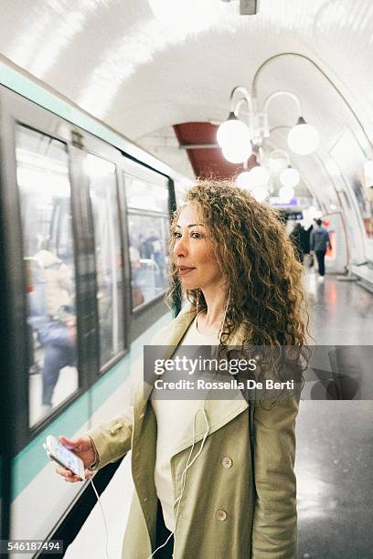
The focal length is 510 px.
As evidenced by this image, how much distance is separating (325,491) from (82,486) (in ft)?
4.97

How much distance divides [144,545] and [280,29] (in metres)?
6.97

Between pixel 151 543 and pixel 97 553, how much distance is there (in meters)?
1.15

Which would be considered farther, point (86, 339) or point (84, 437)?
point (86, 339)

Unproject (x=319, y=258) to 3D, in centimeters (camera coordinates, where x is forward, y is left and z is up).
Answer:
(1705, -441, 68)

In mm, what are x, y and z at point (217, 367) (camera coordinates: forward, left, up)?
(1478, -88, -253)

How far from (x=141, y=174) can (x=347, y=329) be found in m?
4.51

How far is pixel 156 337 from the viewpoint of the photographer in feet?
5.49

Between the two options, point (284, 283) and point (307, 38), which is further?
point (307, 38)

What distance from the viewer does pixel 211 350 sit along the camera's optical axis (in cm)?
152

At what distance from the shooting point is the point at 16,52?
5996mm

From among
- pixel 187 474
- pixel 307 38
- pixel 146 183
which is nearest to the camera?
pixel 187 474

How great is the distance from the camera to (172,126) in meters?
16.9

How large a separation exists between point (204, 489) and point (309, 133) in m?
5.00

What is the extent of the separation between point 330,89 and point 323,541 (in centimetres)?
725

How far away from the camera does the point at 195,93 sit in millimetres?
12266

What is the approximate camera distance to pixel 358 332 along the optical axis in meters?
7.80

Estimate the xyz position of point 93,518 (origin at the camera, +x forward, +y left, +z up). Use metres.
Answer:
(2.86, 0.52, -1.33)

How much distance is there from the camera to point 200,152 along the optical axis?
1997 centimetres

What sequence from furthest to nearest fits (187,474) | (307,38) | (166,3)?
(307,38)
(166,3)
(187,474)

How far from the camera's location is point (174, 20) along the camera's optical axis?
2.46m

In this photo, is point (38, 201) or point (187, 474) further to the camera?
point (38, 201)

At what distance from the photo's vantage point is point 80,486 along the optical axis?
9.96 feet
